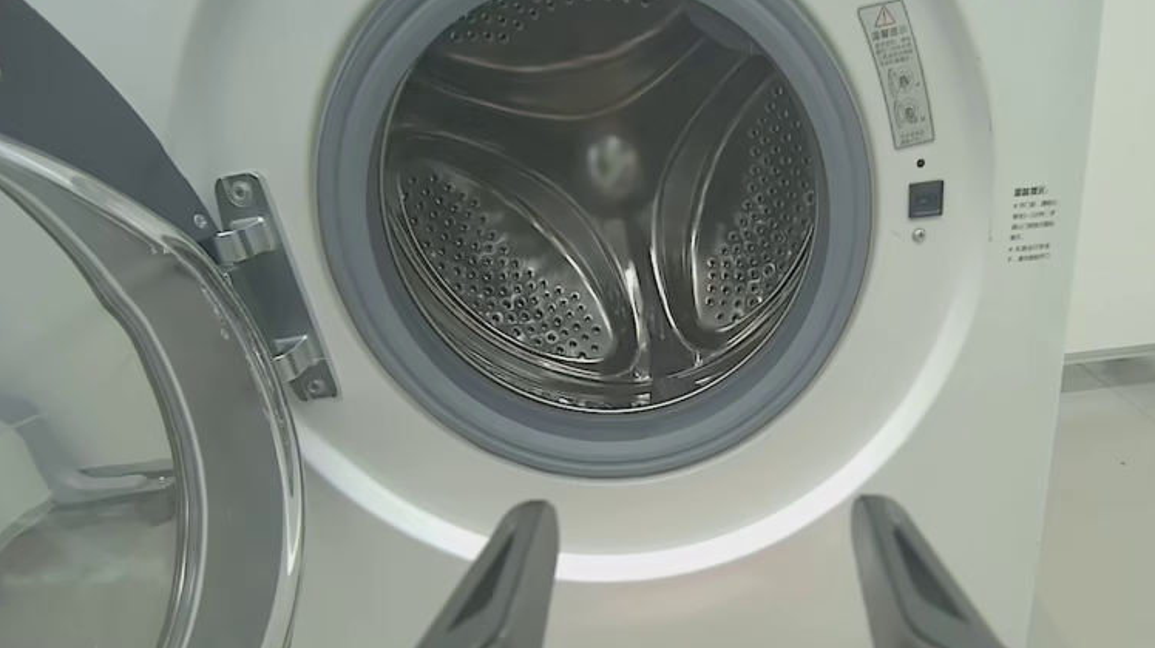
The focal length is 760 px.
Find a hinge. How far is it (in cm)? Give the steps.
Pixel: (274, 289)
Edges: (225, 177), (308, 400)
Span in the image = √((308 − 225)² + (400 − 177)²) = 238 px
Actual span ≈ 13.4 cm
Depth = focal length × actual span ÷ span in the image = 760 × 13.4 ÷ 238 = 42.8 cm
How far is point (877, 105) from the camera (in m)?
0.42
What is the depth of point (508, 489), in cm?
50.7
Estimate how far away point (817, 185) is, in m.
0.45
